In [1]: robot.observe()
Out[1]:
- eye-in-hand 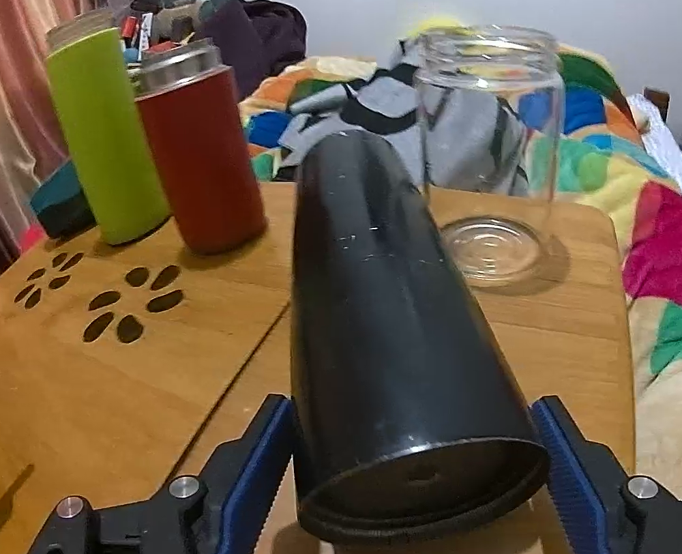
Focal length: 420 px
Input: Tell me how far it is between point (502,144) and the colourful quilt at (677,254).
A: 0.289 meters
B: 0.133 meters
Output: A
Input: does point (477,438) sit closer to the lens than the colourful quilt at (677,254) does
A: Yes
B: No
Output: A
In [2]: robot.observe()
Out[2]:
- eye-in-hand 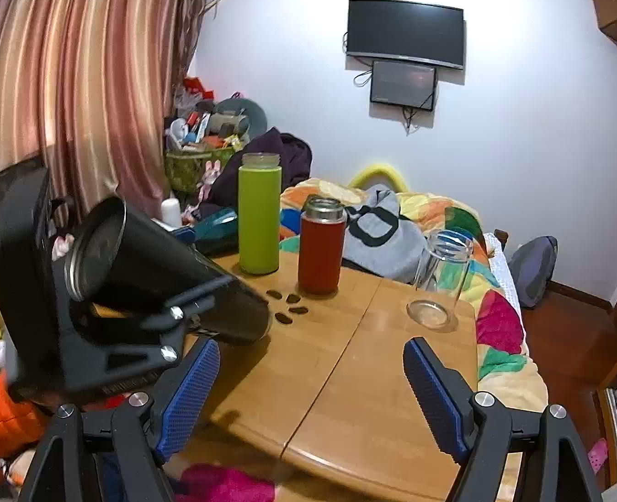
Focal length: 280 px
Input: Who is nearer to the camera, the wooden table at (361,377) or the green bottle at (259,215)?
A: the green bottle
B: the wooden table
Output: B
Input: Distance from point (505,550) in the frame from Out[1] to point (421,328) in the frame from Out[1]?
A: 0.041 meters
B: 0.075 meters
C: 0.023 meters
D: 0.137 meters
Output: B
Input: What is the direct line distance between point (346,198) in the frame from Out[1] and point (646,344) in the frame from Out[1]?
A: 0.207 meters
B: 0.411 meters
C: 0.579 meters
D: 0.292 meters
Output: D
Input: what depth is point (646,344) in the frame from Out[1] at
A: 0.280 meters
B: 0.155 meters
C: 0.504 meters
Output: A
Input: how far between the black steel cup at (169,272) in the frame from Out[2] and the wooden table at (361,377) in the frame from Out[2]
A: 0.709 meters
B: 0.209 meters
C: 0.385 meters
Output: B
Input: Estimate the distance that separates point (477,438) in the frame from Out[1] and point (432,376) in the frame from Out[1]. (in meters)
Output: 0.017 meters.
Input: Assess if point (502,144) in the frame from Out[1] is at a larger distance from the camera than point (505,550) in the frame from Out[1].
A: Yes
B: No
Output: A
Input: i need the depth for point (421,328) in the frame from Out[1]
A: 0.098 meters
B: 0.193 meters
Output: A
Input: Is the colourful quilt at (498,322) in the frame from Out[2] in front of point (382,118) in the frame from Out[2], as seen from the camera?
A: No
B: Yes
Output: B
